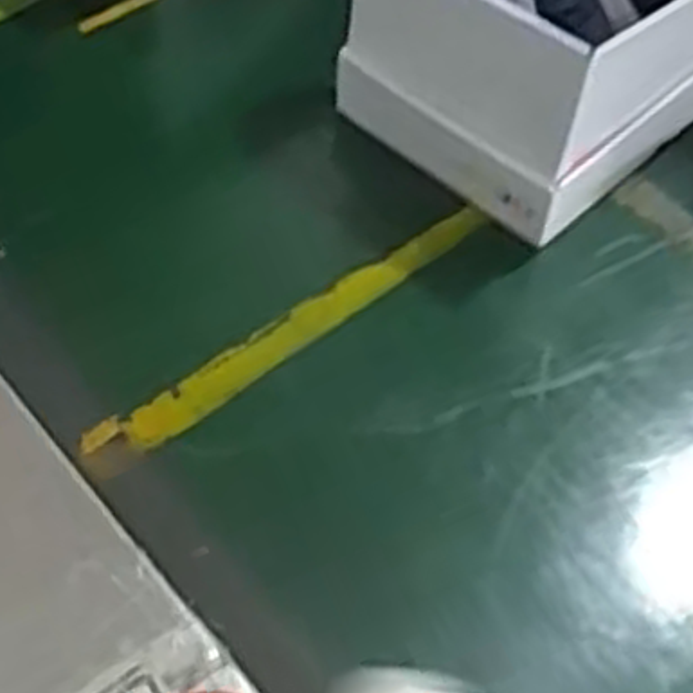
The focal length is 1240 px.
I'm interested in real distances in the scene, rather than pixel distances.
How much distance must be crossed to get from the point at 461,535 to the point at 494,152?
0.234m

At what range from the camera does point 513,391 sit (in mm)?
692

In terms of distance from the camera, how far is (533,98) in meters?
0.718

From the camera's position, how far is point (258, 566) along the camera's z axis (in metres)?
0.623

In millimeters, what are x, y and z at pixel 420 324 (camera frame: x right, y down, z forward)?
(41, -13, 718)

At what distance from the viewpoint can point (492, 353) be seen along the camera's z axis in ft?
2.322

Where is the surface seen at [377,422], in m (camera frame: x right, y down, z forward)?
(0.016, 0.041, 0.678)

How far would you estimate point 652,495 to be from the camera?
658mm

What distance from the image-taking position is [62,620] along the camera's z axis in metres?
0.566

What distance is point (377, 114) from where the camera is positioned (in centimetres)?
79.7

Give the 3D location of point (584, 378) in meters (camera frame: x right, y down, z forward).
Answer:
(0.129, 0.018, 0.700)

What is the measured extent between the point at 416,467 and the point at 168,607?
16.0cm

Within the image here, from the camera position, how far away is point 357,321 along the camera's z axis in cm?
71.6

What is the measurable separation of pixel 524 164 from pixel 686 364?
14.4cm

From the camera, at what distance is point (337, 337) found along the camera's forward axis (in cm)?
70.9

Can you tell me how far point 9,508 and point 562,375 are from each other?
30.8cm

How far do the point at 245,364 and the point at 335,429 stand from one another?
64 mm

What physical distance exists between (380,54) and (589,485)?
290mm
